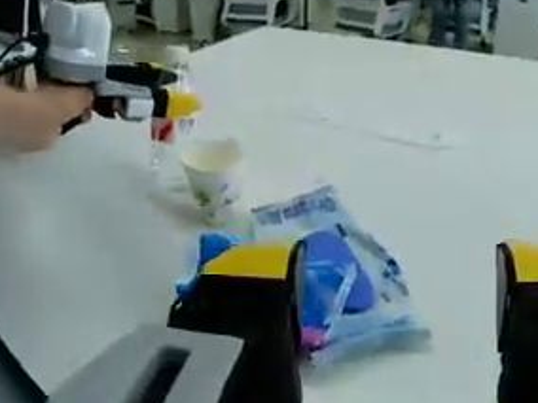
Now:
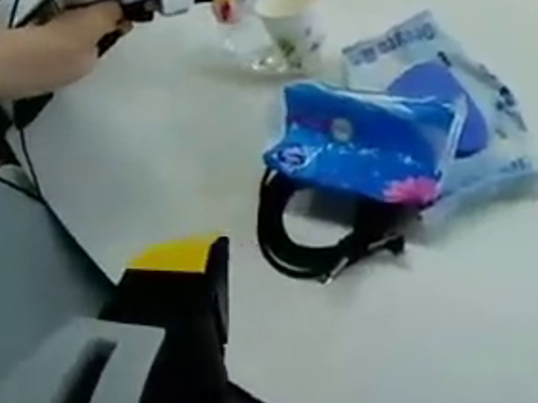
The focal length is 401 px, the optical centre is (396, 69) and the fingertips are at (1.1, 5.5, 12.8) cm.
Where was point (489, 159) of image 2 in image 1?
[373, 317]
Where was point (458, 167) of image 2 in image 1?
[344, 321]
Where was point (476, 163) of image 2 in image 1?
[361, 320]
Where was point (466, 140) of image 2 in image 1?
[354, 300]
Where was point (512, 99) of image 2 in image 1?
[398, 269]
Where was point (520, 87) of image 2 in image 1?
[406, 259]
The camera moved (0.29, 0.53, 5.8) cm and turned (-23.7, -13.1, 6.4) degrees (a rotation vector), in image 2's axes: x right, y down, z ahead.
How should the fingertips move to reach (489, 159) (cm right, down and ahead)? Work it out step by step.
Same point in image 1: (373, 317)
Lens distortion: too large to triangulate
Depth ≈ 28.9 cm
Right of the camera ≈ 7.0 cm
Down from the camera ≈ 6.8 cm
From the fingertips = (right, down, depth) - fingertips = (7.0, 6.8, 28.9) - (1.1, 5.5, 12.8) = (5.9, 1.3, 16.1) cm
Between the fingers? no
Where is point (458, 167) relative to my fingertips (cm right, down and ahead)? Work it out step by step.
Same point in image 1: (344, 321)
Lens distortion: too large to triangulate
Depth ≈ 28.8 cm
Right of the camera ≈ 4.6 cm
Down from the camera ≈ 7.3 cm
From the fingertips = (right, down, depth) - fingertips = (4.6, 7.3, 28.8) - (1.1, 5.5, 12.8) = (3.5, 1.8, 16.0) cm
Between the fingers? no
